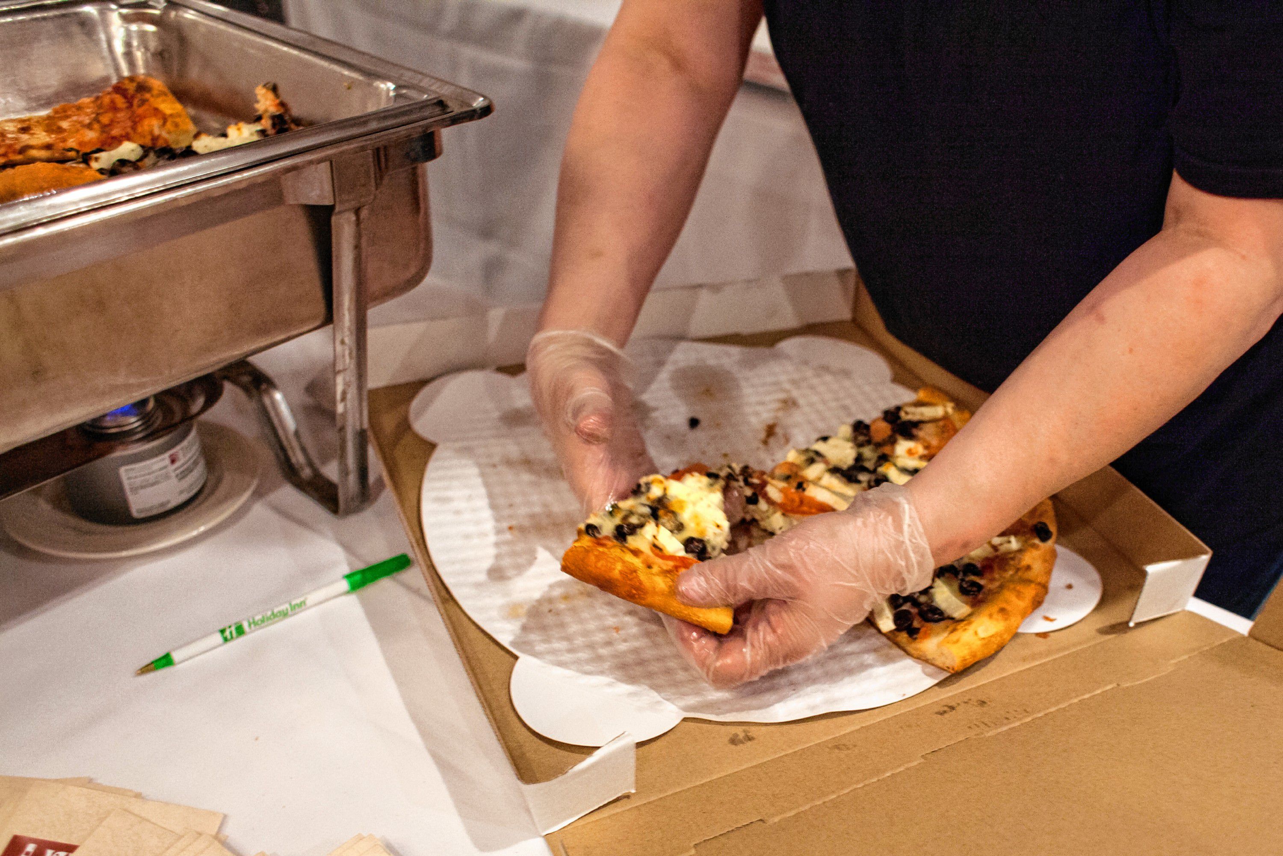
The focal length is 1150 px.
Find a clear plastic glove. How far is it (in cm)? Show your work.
Pixel: (805, 587)
Edges: (681, 651), (920, 522)
Span in pixels = √((920 - 681)² + (651 - 522)²) = 272 px
True span ≈ 13.5 cm
Depth = focal length · true span / span in pixels = 1150 · 13.5 / 272 = 57.1 cm
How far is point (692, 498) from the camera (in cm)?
64.6
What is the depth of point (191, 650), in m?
0.62
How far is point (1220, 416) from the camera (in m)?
0.65
